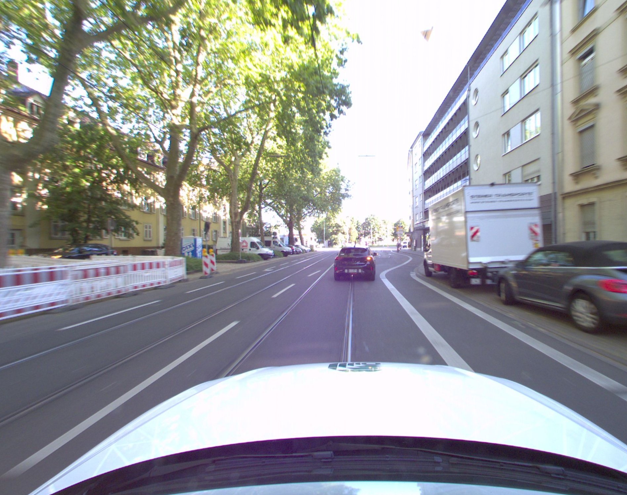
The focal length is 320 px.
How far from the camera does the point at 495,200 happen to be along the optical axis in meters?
8.67

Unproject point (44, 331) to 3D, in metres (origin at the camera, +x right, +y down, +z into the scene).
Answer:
(-4.92, 1.52, 6.64)

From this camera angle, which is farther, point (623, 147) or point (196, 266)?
point (196, 266)

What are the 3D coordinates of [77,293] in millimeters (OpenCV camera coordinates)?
(-6130, 1185, 9316)

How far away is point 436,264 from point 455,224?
10.9ft

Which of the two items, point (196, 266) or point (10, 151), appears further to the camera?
point (196, 266)

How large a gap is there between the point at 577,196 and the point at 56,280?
19527mm

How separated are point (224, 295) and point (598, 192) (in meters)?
15.4

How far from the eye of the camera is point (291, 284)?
40.5 ft

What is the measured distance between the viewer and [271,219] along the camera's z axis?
226 ft

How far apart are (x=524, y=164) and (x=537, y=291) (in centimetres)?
1568

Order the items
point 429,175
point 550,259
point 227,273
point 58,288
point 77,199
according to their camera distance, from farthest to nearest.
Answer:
1. point 429,175
2. point 77,199
3. point 227,273
4. point 58,288
5. point 550,259

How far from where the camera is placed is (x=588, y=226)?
1316 centimetres

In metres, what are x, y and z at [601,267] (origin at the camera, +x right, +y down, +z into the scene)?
(4.69, 0.31, 4.71)

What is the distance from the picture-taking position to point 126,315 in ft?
25.5

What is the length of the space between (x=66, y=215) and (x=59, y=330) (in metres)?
24.4

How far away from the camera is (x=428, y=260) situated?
14080 mm

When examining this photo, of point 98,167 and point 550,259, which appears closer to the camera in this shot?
point 550,259

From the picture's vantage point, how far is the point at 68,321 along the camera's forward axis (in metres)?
7.53

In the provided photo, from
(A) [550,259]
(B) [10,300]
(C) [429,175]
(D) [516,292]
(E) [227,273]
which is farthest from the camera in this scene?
(C) [429,175]

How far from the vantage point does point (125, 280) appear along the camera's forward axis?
36.9 feet

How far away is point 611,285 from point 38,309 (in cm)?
1163

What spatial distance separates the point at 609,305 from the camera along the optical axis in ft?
14.4
